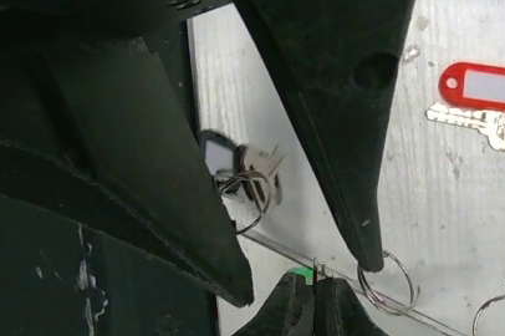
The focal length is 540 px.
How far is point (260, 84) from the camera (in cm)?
27.3
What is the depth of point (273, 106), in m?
0.274
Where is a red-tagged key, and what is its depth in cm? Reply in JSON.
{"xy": [484, 87], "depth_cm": 27.1}
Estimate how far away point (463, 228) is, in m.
0.278
